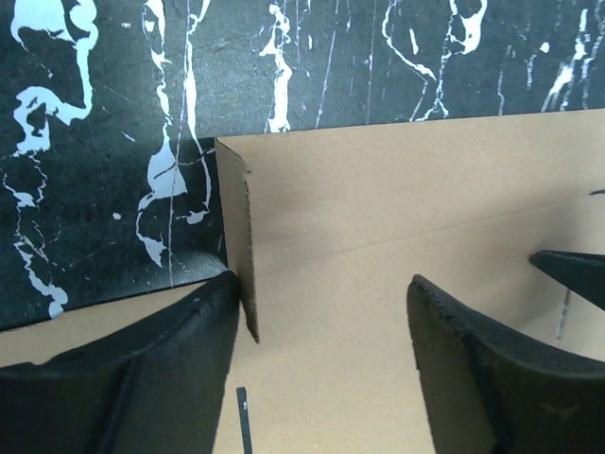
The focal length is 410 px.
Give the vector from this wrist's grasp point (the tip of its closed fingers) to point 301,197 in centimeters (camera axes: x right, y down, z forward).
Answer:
(-0.8, -3.2, 3.4)

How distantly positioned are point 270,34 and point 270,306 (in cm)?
11.7

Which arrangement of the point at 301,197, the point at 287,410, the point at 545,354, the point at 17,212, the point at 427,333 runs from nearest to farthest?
the point at 545,354, the point at 427,333, the point at 17,212, the point at 301,197, the point at 287,410

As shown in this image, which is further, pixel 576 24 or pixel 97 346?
pixel 576 24

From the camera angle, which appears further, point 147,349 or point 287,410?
point 287,410

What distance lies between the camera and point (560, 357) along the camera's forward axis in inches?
2.79

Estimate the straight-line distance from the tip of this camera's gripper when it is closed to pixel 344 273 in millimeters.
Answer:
58

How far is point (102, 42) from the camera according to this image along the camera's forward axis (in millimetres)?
138

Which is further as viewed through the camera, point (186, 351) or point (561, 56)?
point (561, 56)

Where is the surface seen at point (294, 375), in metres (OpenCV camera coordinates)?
(-0.004, 0.077, 0.211)

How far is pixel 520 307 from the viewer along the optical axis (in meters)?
0.28

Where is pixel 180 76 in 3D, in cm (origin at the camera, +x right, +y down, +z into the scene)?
(-4.4, -5.4, 15.0)

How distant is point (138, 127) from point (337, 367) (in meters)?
0.15

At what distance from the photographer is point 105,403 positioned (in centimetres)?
6.2

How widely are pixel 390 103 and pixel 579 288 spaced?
0.18 m

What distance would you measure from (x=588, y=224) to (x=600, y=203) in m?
0.02

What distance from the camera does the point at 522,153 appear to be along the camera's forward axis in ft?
0.77

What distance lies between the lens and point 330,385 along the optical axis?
0.734 feet

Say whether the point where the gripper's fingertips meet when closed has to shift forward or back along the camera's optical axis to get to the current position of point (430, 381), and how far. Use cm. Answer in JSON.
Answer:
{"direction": "back", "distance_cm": 3.6}

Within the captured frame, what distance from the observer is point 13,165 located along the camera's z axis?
0.14 metres

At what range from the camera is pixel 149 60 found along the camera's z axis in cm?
14.4

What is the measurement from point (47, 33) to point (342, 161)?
116 mm

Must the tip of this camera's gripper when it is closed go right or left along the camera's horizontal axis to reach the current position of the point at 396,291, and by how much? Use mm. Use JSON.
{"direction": "right", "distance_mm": 45}

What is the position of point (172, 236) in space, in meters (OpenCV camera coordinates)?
(-0.051, 0.004, 0.166)

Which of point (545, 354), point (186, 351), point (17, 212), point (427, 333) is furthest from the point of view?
point (17, 212)

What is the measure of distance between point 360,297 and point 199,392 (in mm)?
123

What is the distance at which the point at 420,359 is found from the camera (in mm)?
125
